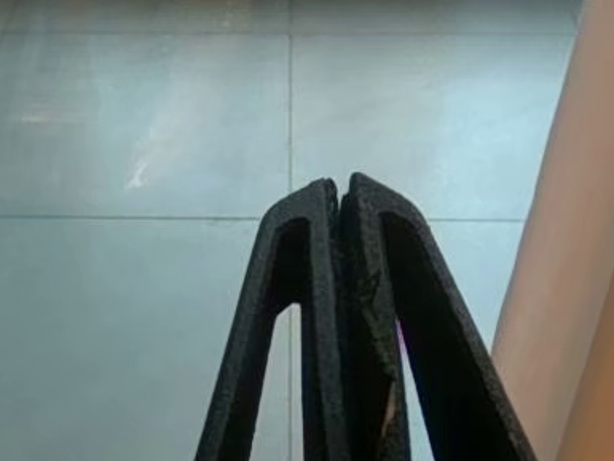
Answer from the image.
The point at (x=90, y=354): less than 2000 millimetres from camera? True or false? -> True.
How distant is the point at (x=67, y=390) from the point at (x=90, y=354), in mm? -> 51 millimetres.
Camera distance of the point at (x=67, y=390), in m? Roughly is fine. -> 1.26 metres.
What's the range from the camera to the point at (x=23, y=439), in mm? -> 1213 millimetres.
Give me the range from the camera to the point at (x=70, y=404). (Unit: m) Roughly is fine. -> 1.25 metres.
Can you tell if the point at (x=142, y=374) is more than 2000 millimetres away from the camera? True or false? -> False.
